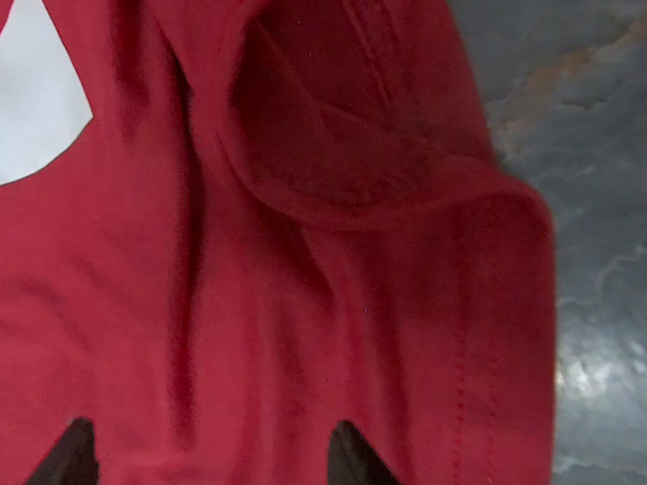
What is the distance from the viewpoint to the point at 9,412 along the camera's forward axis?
166mm

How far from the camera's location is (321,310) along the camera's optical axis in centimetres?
13.5

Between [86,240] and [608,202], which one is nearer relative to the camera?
[608,202]

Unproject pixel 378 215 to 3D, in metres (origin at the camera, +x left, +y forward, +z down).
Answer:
(-0.013, 0.121, -0.007)

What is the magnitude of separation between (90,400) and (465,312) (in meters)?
0.13

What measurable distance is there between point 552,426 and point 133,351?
119 millimetres

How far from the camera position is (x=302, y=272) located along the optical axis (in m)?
0.13

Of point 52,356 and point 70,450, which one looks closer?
point 70,450

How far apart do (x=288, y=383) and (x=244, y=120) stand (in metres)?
0.07

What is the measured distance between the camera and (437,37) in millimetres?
114

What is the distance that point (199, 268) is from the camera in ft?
0.45

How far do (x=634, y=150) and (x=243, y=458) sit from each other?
129 mm

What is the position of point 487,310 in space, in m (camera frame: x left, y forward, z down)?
(-0.039, 0.128, 0.015)

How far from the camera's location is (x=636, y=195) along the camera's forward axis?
0.12 metres

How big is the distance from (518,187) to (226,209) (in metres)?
0.07

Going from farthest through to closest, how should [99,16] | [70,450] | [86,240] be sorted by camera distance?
[86,240] > [99,16] > [70,450]

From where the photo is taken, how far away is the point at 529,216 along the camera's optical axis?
12.1cm

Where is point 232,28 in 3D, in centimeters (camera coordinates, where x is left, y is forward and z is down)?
(2.4, 11.3, -5.4)

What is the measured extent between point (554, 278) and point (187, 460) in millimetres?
121

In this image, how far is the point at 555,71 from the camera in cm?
11.4

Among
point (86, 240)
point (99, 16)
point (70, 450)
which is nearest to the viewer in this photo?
point (70, 450)

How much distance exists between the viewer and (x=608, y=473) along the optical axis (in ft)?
0.44

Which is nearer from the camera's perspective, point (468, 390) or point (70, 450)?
point (70, 450)
